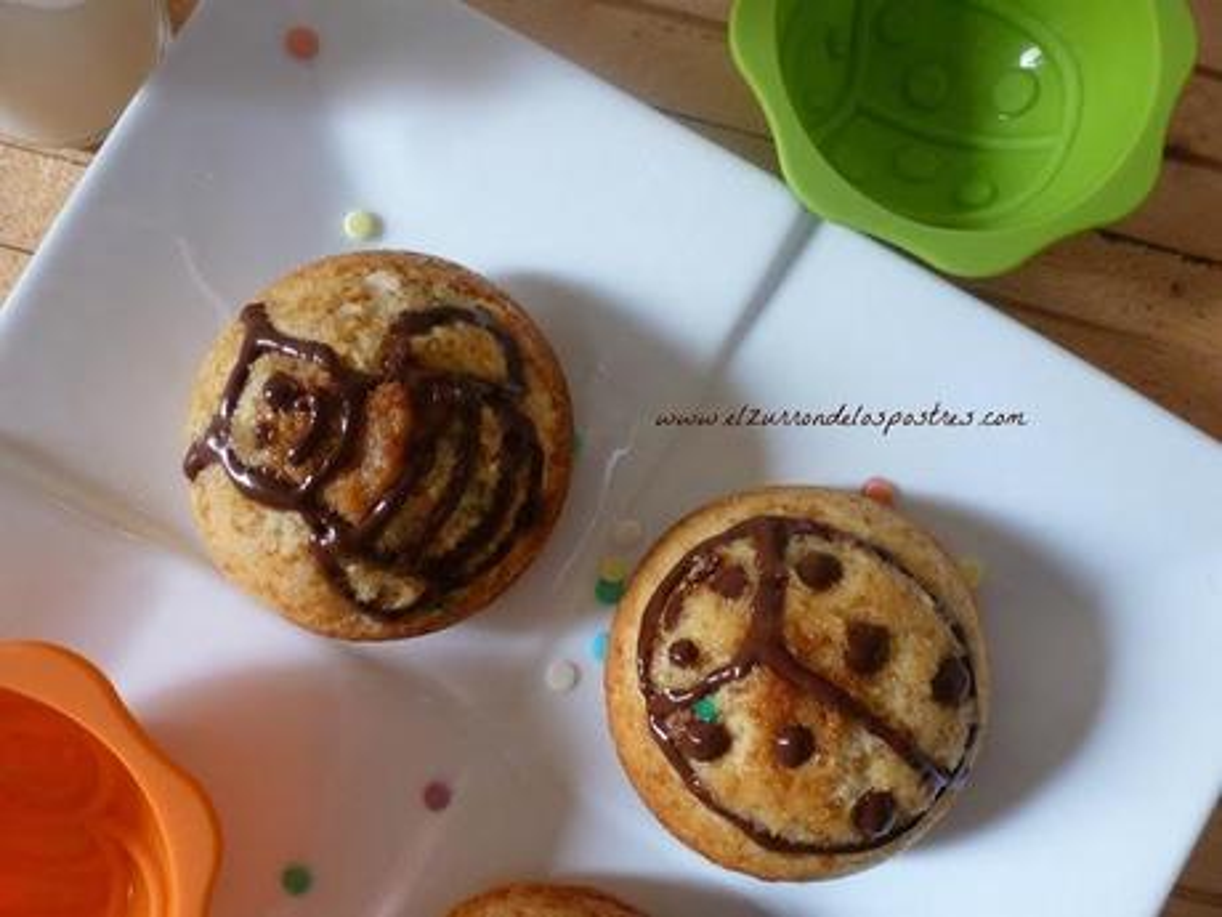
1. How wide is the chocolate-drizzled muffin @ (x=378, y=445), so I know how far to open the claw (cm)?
Approximately 6.8 cm.
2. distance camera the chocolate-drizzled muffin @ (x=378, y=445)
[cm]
Approximately 46.5 cm.
